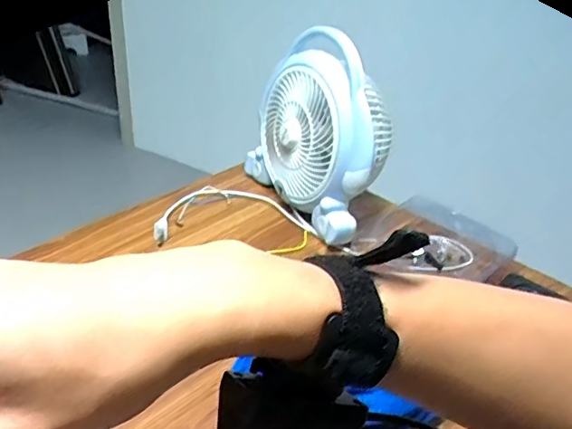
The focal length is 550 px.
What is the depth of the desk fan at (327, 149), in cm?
81.7
